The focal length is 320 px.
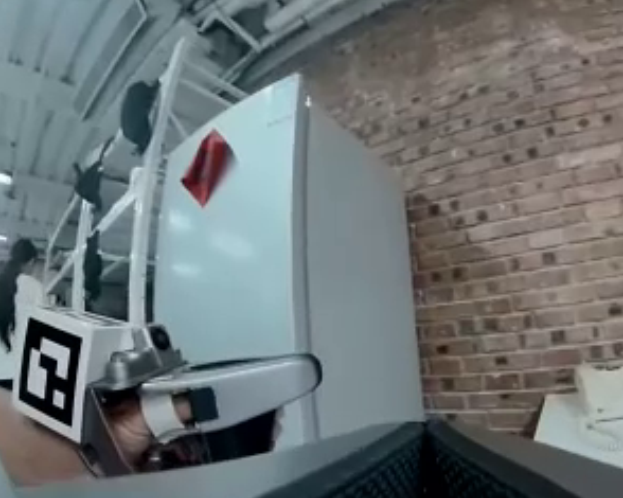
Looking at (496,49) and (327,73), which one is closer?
(496,49)

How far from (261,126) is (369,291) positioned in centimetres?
44.5

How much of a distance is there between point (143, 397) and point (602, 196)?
1080 mm

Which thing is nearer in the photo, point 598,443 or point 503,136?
point 598,443

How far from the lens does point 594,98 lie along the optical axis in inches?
28.24

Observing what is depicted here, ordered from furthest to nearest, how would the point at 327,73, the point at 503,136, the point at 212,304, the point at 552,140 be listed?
the point at 327,73 > the point at 503,136 > the point at 552,140 > the point at 212,304

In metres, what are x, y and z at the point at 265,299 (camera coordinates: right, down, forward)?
(-0.082, 0.089, 0.589)

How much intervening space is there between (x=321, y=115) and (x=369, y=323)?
495mm

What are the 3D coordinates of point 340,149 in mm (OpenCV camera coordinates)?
(61, -241, 774)

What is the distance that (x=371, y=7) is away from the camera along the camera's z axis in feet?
5.02

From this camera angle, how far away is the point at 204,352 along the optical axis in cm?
70.1

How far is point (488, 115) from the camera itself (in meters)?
0.97

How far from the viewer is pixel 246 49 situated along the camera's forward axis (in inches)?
83.95

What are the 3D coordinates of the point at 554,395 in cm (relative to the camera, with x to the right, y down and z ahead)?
(65.7, 42.4, 66.7)

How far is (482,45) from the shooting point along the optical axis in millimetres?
1042

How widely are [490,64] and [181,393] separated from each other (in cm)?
134.8

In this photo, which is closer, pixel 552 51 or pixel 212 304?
pixel 212 304

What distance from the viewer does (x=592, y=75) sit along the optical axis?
72.9 centimetres

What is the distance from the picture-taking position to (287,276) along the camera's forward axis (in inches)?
22.29

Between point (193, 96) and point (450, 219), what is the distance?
1.13 metres

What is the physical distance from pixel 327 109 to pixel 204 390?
157.2cm

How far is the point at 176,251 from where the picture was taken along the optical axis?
84.6 cm

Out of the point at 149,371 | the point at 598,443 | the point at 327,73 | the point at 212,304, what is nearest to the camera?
the point at 149,371
